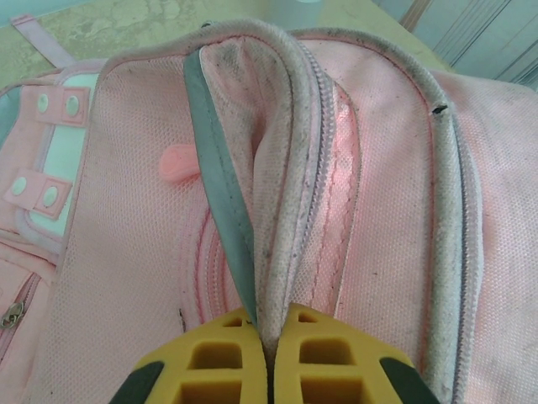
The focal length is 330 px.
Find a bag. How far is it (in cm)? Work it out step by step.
Location: (264, 168)
Edges: (269, 25), (269, 368)
Size in pixels = 368 - 25 = 343 px
Real size ≈ 8.4 cm
Distance from the camera = focal length · real size / size in pixels = 330 · 8.4 / 343 = 8.1 cm
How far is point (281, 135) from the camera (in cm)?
8.0
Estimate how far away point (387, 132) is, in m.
0.107
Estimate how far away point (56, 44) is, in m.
0.408
